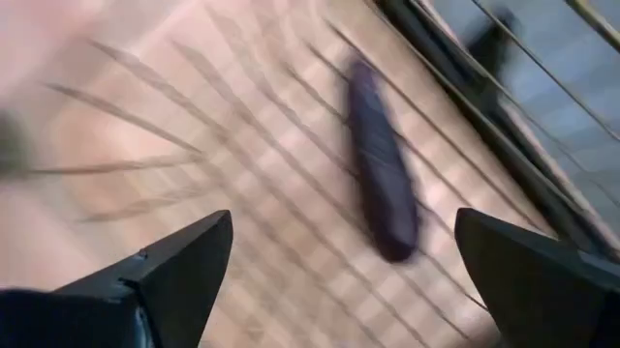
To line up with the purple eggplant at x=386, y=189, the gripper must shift right.
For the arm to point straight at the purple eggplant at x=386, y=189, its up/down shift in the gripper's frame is 3 cm down.
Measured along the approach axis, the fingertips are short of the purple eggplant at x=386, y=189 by 10 cm.
